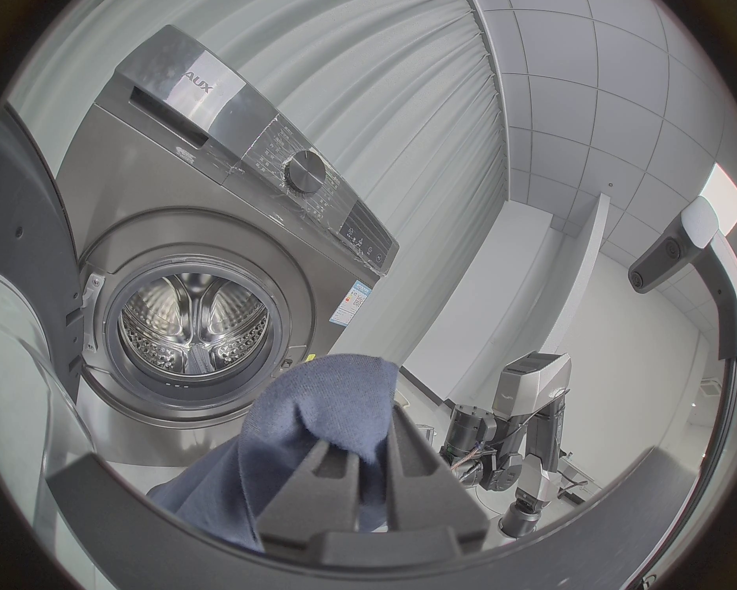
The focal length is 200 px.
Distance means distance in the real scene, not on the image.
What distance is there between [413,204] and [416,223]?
0.152 meters

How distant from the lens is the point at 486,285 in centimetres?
239.0

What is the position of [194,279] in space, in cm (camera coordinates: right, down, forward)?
(-47.0, -4.1, 44.8)

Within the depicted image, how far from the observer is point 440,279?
203.2cm

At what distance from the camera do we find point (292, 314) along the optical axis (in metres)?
0.385

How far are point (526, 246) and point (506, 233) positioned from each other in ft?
1.077

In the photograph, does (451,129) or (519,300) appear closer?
(451,129)

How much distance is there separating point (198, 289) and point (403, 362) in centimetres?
241.2

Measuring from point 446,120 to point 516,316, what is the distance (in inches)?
90.39

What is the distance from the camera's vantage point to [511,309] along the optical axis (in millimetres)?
2268

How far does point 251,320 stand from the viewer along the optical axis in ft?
2.080

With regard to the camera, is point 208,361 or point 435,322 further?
point 435,322

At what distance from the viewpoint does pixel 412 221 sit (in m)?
1.294

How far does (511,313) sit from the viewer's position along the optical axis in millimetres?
2258

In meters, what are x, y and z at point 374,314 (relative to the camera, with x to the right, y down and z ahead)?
(0.041, 0.142, 1.498)

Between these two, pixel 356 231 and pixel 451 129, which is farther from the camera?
pixel 451 129

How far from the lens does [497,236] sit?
247.8cm

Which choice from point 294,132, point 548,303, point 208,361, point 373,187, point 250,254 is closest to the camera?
point 294,132

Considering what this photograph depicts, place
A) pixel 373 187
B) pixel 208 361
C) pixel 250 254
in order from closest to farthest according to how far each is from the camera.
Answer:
1. pixel 250 254
2. pixel 208 361
3. pixel 373 187

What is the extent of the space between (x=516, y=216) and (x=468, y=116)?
1.894 m

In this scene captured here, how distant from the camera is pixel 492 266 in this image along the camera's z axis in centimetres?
241.4

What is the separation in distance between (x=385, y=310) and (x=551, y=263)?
2.478 m

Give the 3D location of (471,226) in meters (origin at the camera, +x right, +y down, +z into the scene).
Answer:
(1.123, -0.743, 2.013)
